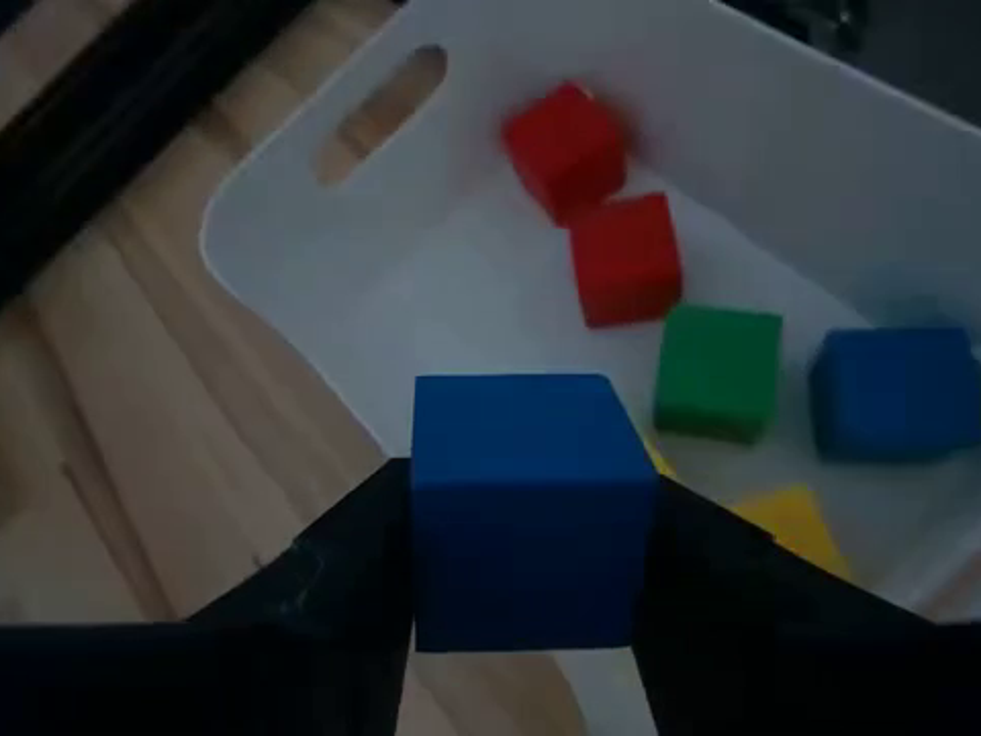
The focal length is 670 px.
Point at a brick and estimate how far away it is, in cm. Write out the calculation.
Position in the image: (718, 371)
Opposite edges: (711, 436), (726, 310)
Apparent size = sqrt((726 - 711)^2 + (436 - 310)^2) = 127 px
True size ≈ 3.5 cm
Depth = focal length * true size / apparent size = 670 * 3.5 / 127 = 18.5 cm
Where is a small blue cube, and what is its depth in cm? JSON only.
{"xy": [536, 479], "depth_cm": 8.0}
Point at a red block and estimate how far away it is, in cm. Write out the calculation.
Position in the image: (622, 234)
Opposite edges: (615, 201), (636, 319)
Apparent size = sqrt((636 - 615)^2 + (319 - 201)^2) = 120 px
True size ≈ 3.7 cm
Depth = focal length * true size / apparent size = 670 * 3.7 / 120 = 20.7 cm
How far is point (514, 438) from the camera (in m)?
0.087
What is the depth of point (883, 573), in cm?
17.4
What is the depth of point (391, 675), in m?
0.084
